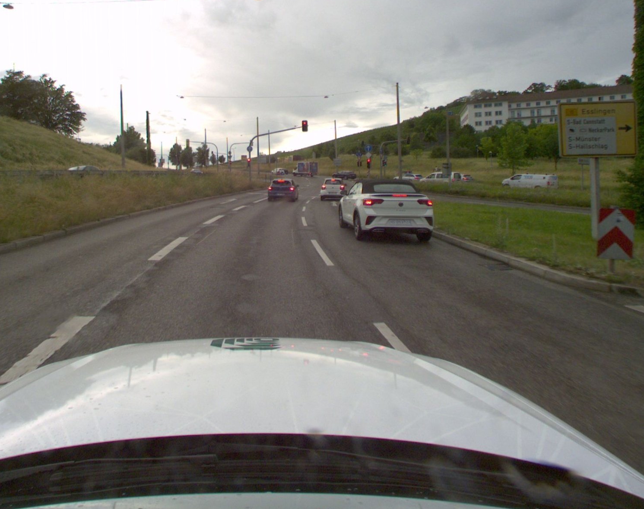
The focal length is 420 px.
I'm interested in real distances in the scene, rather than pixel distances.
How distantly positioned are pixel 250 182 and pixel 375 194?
31123 mm

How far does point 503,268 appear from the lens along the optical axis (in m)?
8.04

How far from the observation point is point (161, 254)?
7974 mm

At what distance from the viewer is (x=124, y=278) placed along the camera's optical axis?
6.08 metres

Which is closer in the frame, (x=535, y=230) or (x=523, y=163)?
(x=535, y=230)

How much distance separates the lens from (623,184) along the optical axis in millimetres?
17246

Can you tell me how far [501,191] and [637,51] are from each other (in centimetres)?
2007

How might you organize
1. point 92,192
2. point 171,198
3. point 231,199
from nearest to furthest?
point 92,192
point 171,198
point 231,199

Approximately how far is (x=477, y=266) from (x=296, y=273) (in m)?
3.22

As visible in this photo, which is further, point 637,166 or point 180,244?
point 637,166

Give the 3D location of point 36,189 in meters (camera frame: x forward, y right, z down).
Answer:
(11.56, -8.95, -1.86)

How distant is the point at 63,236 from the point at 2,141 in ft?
116

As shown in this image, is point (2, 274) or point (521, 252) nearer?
point (2, 274)

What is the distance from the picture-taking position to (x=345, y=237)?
1071cm

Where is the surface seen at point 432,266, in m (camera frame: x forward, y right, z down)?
(7.82, 1.77, 0.15)

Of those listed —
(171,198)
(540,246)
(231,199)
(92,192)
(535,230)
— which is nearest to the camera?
(540,246)

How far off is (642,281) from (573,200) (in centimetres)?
2890

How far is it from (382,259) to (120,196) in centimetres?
1140

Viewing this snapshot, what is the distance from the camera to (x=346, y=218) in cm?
1256

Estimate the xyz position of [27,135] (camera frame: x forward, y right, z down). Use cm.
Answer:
(4075, -3348, -1289)

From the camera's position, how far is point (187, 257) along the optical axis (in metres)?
7.87

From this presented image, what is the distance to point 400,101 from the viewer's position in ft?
164

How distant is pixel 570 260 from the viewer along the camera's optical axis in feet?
25.6
